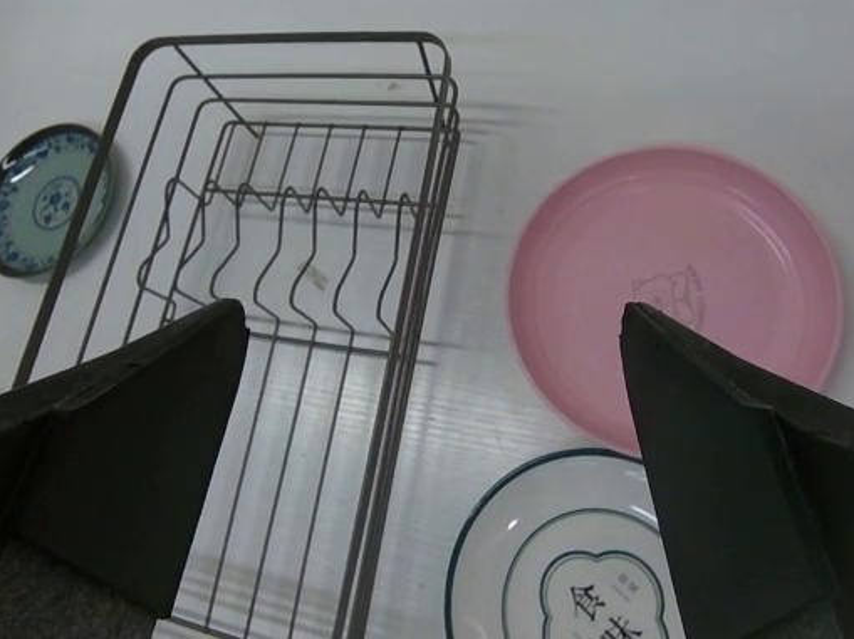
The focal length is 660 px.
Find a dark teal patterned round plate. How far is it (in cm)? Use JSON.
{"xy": [29, 202], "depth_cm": 61.3}
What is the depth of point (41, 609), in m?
0.079
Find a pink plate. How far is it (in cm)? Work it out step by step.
Position in the image: (682, 228)
Edge pixels: (515, 342), (822, 235)
Size in the image = √((822 − 515)² + (342 − 235)²) = 325 px
Actual size ≈ 19.8 cm
Depth = focal length × actual size / size in the image = 660 × 19.8 / 325 = 40.2 cm
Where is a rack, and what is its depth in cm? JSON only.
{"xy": [297, 153], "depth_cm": 55.0}
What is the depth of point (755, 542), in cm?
8.2
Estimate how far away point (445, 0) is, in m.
0.560
